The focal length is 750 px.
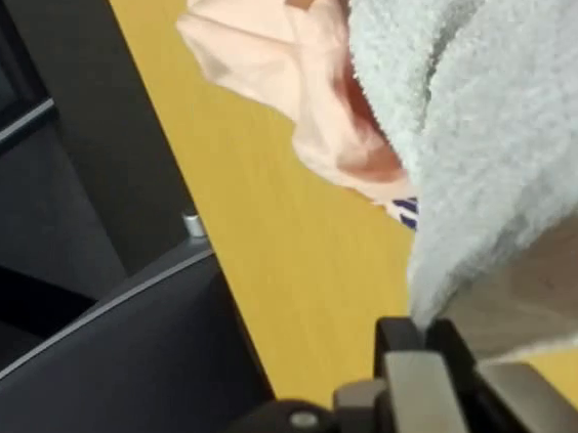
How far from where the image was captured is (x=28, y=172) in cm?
271.6

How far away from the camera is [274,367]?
604mm

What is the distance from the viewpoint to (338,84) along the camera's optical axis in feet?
0.983

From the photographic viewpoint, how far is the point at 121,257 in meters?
2.705

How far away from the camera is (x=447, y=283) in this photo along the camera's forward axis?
0.154 m

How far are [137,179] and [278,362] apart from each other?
180.7 centimetres

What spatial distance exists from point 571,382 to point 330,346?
0.174 m

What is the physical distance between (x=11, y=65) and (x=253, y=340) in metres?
1.947

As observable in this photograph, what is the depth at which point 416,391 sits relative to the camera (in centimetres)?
12.4

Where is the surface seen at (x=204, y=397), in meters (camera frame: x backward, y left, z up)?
(-0.674, 0.077, -0.165)

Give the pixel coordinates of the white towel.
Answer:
[573, 85]

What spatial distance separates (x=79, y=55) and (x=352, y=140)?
1944 mm

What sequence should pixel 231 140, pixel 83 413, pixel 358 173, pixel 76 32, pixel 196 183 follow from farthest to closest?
pixel 76 32 > pixel 83 413 > pixel 196 183 > pixel 231 140 > pixel 358 173

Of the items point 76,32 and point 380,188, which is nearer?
point 380,188

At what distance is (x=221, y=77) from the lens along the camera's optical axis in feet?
1.308

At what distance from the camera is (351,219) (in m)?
0.447

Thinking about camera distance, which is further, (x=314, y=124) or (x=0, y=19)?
(x=0, y=19)

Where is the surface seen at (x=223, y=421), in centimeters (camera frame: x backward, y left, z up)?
(-70.9, 6.2, -19.7)
